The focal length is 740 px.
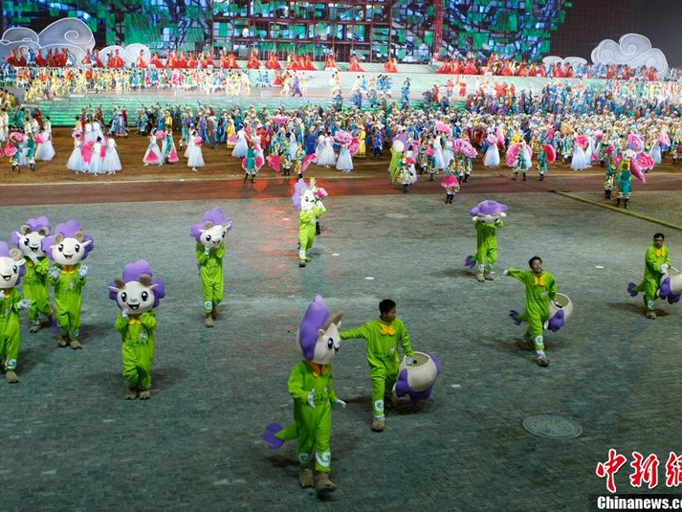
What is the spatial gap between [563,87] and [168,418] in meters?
46.5

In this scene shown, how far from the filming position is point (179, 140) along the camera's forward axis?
3448 cm

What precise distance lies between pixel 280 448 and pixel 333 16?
66807 millimetres

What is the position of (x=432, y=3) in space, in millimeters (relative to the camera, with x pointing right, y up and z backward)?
(9054, 24918, -73010)

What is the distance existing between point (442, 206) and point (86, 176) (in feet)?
40.9

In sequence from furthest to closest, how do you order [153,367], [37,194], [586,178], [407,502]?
[586,178]
[37,194]
[153,367]
[407,502]

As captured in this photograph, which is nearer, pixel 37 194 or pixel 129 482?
pixel 129 482

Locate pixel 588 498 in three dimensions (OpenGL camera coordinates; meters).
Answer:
(2.19, -2.14, -6.57)

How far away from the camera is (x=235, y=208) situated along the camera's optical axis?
2007cm

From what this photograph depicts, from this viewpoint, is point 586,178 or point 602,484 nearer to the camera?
point 602,484

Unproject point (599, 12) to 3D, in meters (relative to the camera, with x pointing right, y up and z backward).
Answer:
(25.23, 23.75, -72.65)

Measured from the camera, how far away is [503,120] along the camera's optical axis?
35.9 metres

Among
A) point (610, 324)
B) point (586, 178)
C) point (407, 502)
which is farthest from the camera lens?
point (586, 178)

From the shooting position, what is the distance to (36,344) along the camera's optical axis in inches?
398

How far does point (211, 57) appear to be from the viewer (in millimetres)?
51235

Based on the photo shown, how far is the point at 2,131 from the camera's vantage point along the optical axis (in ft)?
96.1

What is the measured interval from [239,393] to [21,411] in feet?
7.78

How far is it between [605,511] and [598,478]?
1.80 ft

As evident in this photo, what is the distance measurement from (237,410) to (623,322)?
642cm

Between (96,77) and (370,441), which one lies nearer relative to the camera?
(370,441)

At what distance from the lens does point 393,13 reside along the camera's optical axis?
71930 millimetres

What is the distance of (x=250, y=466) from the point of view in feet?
22.8

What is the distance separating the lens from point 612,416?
26.9ft
